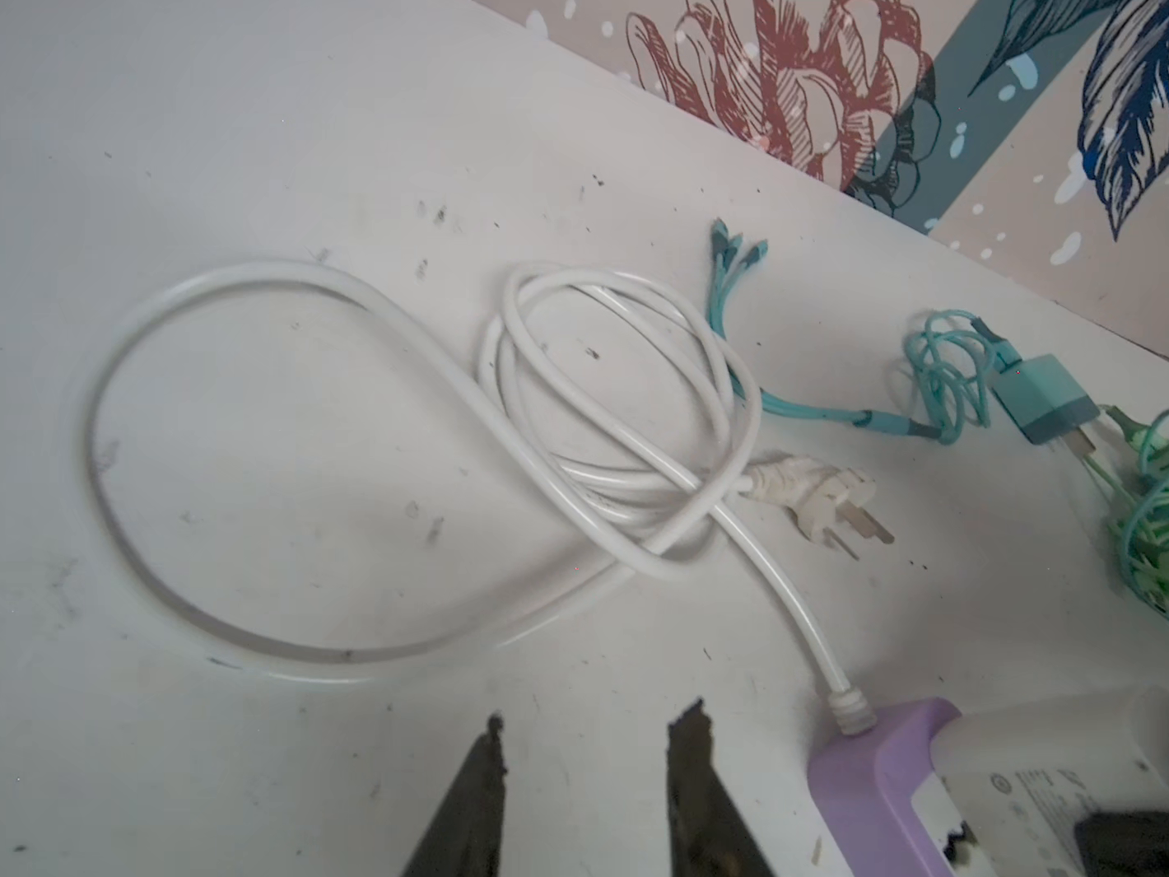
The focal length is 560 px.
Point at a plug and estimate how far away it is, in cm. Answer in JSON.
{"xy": [824, 492], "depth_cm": 24.0}
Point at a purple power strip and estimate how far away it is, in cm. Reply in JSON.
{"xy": [868, 770], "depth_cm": 17.1}
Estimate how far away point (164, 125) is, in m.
0.239
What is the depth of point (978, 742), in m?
0.163
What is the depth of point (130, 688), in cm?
14.2
